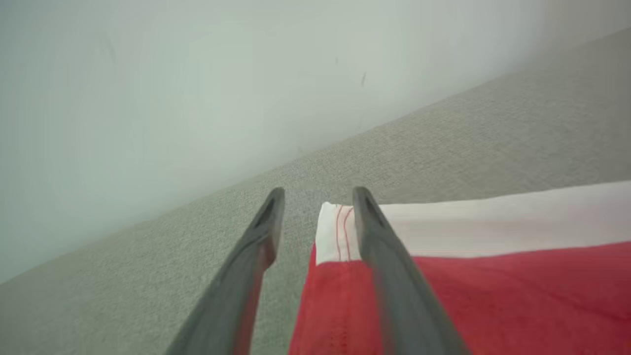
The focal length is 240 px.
Input: Depth of point <162, 286> from the viewer? (in cm) Digits only.
Output: 14.3
Input: what depth is point <59, 215> at
(in cm) Digits only.
Output: 31.5
Input: Of the two, point <222, 255> and point <101, 252>, which one is farther back?
Output: point <101, 252>
Input: So how far is point <407, 198> from point <101, 252>? (in cm) Digits only.
Output: 24.1
Input: closer one? point <407, 198> / point <250, 203>
Output: point <407, 198>
Input: I'd like the distance from the camera to point <273, 14>. (in cm) Digits only.
Output: 26.2
Input: Find the distance between point <273, 14> and point <162, 286>. (in cm) Digits only.
Output: 28.6
